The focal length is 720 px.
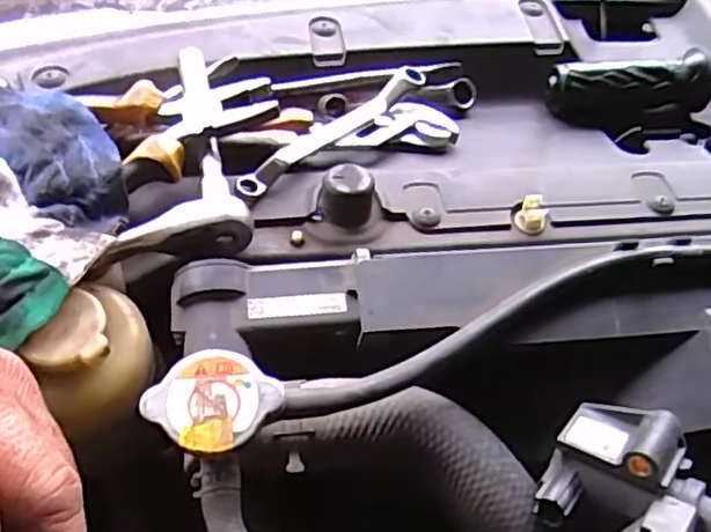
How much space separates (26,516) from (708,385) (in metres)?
0.311

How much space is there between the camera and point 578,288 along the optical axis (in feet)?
1.197

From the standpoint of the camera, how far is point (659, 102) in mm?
515

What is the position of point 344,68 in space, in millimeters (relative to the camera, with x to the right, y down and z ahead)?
(-7, -132, 485)

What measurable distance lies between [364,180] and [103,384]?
173mm

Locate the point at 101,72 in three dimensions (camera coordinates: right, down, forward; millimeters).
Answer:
(-160, -122, 455)

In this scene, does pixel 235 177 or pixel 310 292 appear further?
pixel 235 177

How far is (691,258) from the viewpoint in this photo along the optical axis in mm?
377

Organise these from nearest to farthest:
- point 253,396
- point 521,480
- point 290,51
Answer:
point 253,396 < point 521,480 < point 290,51

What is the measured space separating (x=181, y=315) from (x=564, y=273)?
0.641ft

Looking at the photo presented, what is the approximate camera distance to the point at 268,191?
0.422 m

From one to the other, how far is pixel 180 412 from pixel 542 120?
0.343m

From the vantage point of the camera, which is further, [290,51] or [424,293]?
[290,51]

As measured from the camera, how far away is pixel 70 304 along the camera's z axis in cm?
33.9

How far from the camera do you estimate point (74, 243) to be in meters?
0.347

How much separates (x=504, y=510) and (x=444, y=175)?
0.669ft

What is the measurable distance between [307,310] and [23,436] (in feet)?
0.601

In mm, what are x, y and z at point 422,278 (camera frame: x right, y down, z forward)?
(34, 6, 371)

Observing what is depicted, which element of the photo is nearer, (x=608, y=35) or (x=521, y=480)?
(x=521, y=480)

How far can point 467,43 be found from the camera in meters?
0.516

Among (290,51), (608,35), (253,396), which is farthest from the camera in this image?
(608,35)

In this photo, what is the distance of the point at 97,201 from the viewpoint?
1.239ft

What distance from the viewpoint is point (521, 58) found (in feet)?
1.721
